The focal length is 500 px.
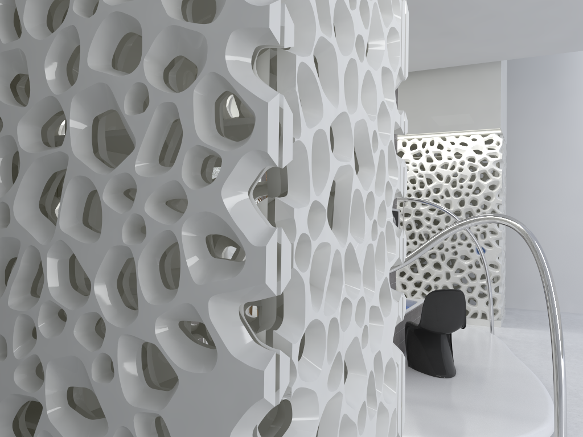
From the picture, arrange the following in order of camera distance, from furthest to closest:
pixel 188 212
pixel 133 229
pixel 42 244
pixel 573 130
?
pixel 573 130 → pixel 42 244 → pixel 133 229 → pixel 188 212

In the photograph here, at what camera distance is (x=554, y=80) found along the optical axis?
9766 millimetres

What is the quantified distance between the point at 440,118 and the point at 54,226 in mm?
7562

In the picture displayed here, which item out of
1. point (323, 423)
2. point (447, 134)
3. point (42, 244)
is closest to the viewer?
point (42, 244)

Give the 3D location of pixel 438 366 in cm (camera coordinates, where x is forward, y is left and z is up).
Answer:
(486, -142, -142)

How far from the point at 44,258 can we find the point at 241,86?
72cm

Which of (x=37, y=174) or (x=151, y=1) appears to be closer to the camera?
(x=151, y=1)

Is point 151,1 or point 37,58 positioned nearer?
point 151,1

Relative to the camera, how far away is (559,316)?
2.65m

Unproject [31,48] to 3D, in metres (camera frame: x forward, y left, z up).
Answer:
(1.38, 0.71, 0.47)

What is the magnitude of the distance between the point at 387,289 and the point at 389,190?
1.25ft

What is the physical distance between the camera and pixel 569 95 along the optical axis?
9654 mm

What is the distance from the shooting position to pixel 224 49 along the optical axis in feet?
3.63

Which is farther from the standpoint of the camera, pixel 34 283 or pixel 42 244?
pixel 34 283

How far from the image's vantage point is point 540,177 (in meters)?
9.84

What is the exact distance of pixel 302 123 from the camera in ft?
3.96

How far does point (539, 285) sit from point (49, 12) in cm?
1015

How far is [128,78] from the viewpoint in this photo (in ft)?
4.02

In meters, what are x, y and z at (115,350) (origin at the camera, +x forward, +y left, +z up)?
(1.23, 0.43, -0.32)

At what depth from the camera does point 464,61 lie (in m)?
7.35

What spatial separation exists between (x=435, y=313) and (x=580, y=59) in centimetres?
745

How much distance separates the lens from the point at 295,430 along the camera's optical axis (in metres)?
1.26

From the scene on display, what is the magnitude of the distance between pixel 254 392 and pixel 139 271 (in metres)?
0.40
